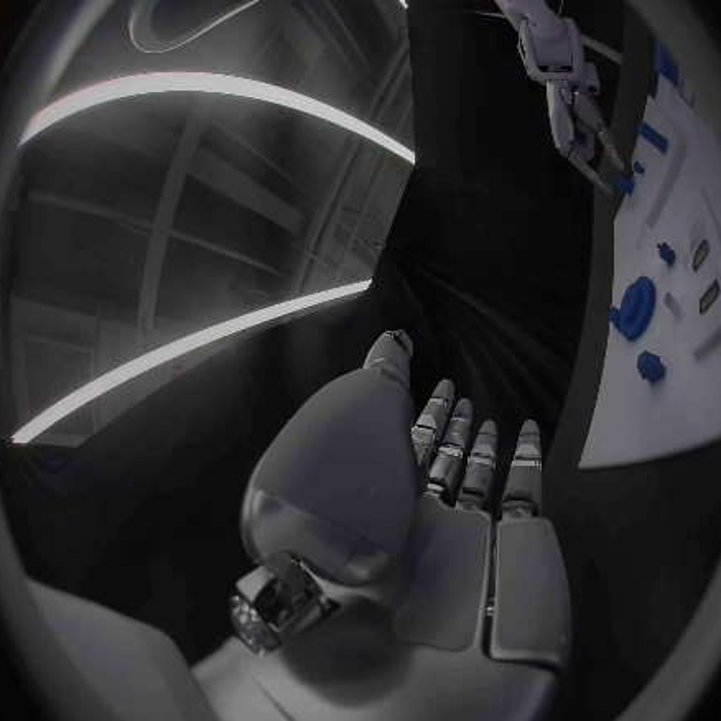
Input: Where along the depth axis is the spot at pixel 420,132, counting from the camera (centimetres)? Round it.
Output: 116 centimetres
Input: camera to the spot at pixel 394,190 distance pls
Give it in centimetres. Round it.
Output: 304 centimetres
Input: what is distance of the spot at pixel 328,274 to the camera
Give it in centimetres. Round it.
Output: 281 centimetres
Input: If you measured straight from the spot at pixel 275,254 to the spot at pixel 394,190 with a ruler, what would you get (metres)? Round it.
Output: 1.98 metres
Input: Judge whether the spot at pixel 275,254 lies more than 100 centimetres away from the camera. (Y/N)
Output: Y
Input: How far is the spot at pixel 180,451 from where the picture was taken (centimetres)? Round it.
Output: 52 centimetres
